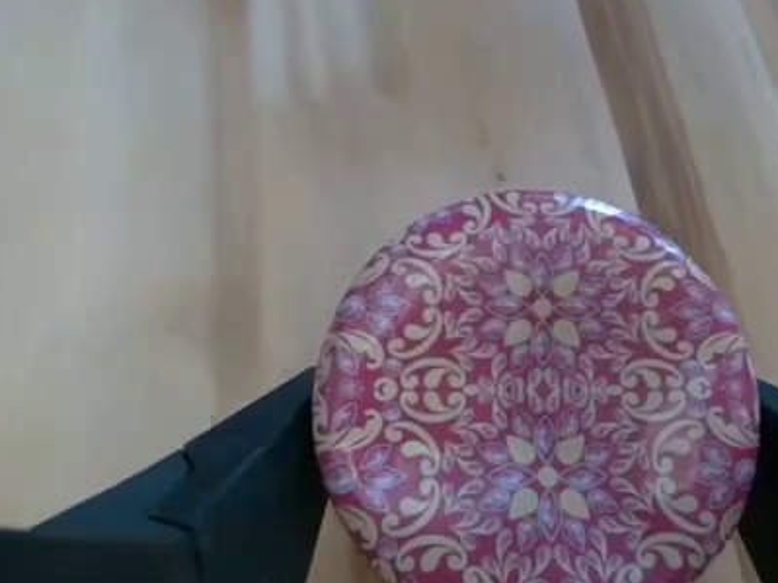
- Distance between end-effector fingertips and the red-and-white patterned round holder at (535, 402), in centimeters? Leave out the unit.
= 2.3
